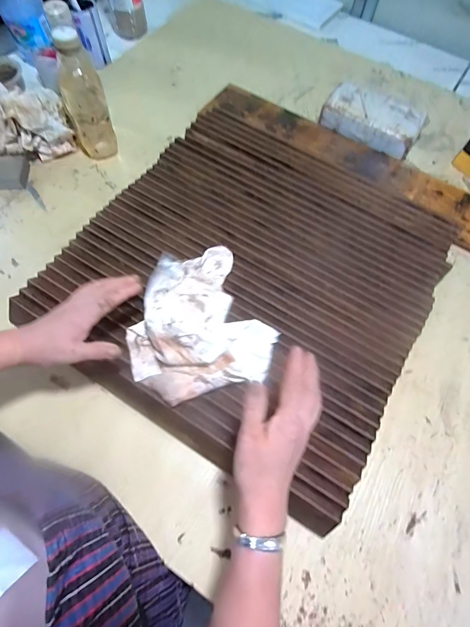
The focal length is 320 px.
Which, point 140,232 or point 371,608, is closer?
point 371,608

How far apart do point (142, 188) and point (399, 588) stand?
73.0cm

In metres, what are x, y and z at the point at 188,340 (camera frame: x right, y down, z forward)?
(-0.064, 0.038, 0.443)

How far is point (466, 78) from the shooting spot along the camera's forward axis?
2.825ft

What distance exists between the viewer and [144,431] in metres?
0.477

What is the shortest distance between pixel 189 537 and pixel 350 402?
11.08 inches

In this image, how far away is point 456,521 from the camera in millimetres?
439

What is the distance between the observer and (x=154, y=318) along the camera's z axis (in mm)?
457

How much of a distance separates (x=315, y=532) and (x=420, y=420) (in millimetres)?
232

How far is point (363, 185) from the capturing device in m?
0.631

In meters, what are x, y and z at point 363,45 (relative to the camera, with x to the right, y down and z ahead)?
(0.371, -0.772, 0.918)

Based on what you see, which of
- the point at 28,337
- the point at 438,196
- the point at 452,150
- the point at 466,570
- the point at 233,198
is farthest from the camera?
the point at 452,150

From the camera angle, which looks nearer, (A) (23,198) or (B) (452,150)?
(A) (23,198)

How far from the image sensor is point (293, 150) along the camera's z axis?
665 mm

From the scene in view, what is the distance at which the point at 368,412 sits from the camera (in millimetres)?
454

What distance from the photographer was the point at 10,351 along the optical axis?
36.7 cm

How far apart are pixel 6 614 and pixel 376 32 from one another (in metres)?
1.368

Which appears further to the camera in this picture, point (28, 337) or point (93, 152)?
point (93, 152)

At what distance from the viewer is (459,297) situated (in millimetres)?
584

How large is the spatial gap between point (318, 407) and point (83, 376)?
13.93 inches

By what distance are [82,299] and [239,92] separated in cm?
64.4

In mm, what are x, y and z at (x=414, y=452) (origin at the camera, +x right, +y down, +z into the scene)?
(266, 206, 472)

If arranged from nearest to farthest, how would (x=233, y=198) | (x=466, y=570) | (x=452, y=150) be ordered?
(x=466, y=570) < (x=233, y=198) < (x=452, y=150)
